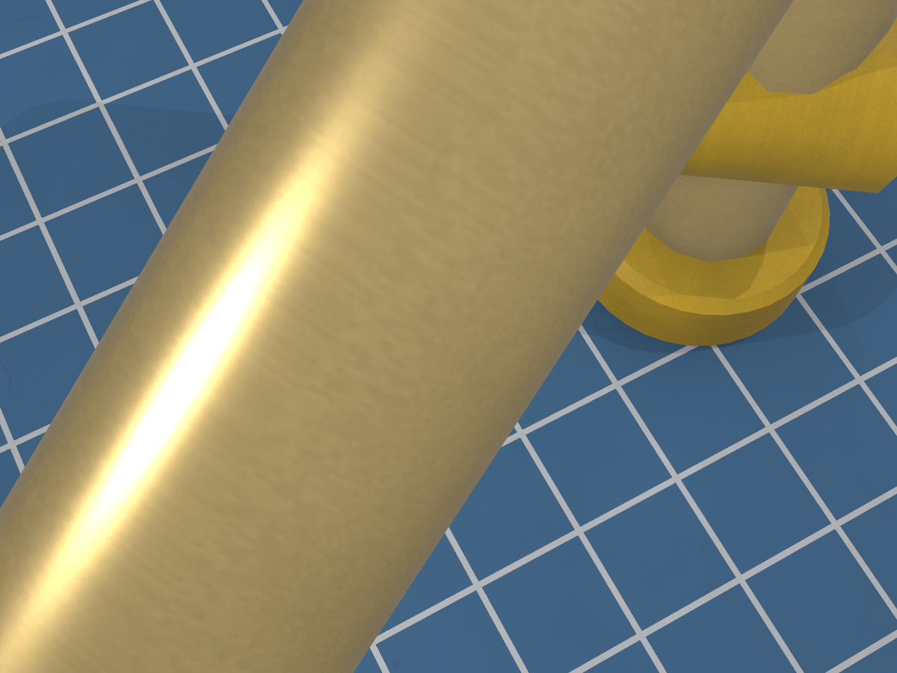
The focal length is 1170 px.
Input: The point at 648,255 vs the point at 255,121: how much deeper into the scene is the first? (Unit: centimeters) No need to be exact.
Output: 27
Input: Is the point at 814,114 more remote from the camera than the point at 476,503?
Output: Nope
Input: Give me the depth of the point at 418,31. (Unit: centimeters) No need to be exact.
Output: 13
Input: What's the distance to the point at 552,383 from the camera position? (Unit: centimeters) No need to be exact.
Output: 43
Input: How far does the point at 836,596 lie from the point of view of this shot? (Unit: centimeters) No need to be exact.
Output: 40
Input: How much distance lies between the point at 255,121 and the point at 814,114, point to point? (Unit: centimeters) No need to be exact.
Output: 23
